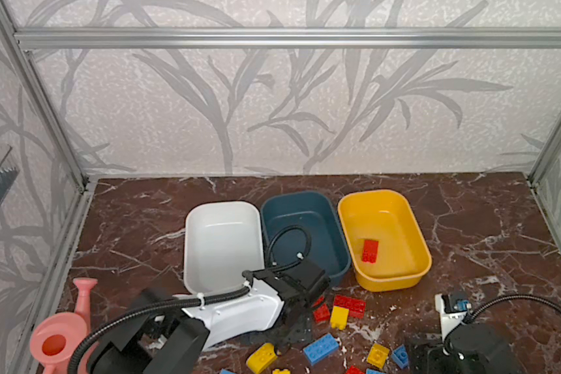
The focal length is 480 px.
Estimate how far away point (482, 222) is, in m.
1.150
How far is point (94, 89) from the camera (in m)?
1.068
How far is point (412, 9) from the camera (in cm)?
94.0
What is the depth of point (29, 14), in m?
0.934
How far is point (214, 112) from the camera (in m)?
1.126
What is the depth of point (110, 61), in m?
1.017
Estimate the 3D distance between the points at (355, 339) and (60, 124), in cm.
82.0
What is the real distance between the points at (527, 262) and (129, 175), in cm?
98.1
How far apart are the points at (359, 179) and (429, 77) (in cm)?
29.7
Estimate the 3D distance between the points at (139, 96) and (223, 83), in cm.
19.4
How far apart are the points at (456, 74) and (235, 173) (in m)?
0.581
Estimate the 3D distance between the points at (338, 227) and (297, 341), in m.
0.294
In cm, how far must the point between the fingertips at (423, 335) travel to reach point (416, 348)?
10.0
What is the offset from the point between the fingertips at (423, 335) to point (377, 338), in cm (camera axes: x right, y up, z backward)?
-5.6, -3.5, -12.3
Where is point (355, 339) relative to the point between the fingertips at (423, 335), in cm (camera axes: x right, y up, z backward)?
-10.0, -3.7, -12.1
